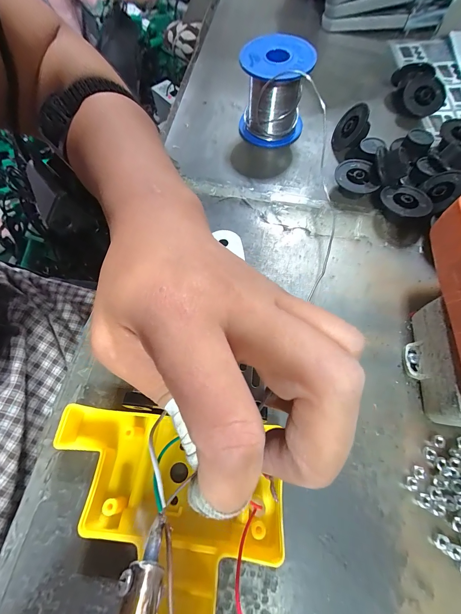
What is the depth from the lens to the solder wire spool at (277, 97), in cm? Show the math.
Opposite edges: (275, 33), (275, 148)
Real size across the line of sight ≈ 10.5 cm
Size in the image = 148 - 33 = 115 px
Focal length ≈ 270 px
Distance from the camera = focal length * real size / size in the image = 270 * 10.5 / 115 = 24.7 cm
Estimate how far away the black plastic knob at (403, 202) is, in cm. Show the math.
Opposite edges: (381, 202), (432, 202)
Real size across the line of sight ≈ 4.1 cm
Size in the image = 432 - 381 = 51 px
Distance from the camera = focal length * real size / size in the image = 270 * 4.1 / 51 = 21.7 cm
